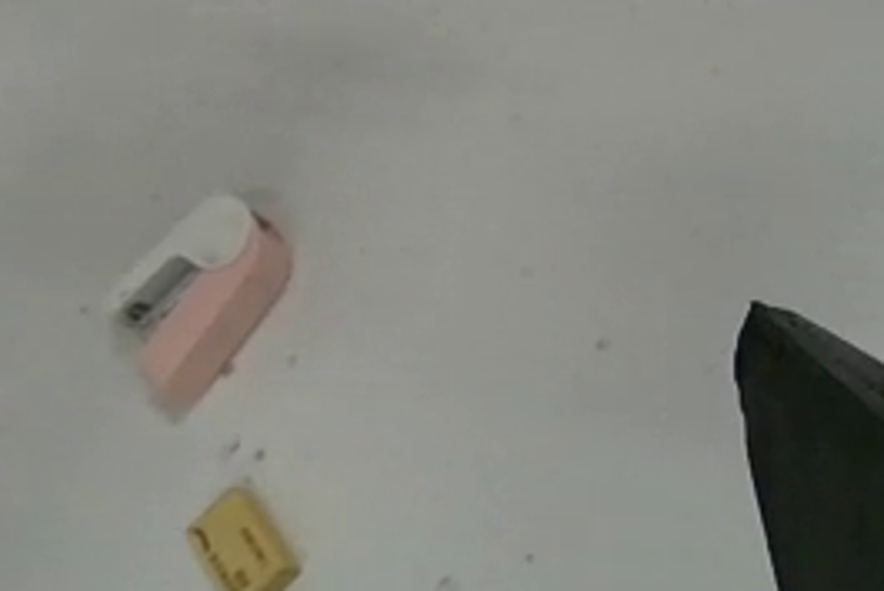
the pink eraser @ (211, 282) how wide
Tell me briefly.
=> 59 mm, roughly.
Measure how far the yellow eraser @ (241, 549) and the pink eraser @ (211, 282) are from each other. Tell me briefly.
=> Just about 84 mm.
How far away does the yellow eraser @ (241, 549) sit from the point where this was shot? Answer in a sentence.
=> It's roughly 397 mm from the lens.
